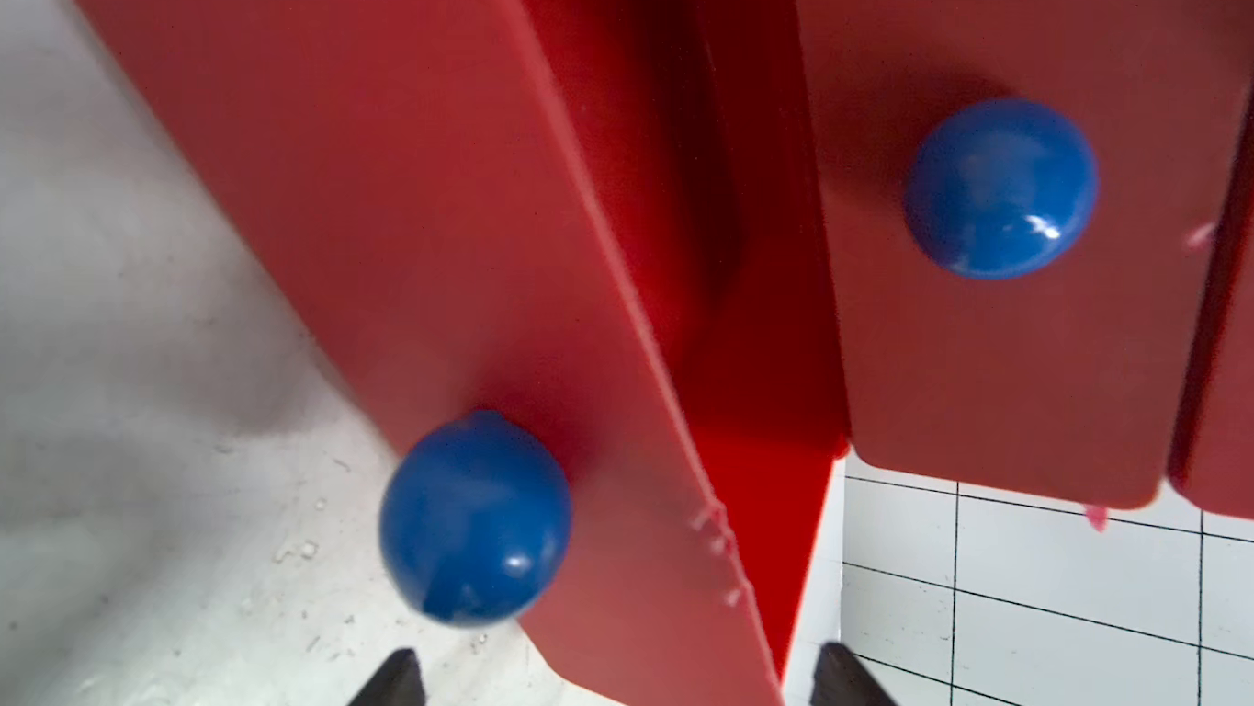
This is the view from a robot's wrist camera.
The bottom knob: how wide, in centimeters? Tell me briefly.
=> 2.9 centimetres wide.
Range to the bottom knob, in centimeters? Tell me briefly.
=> Estimated at 9.0 centimetres.
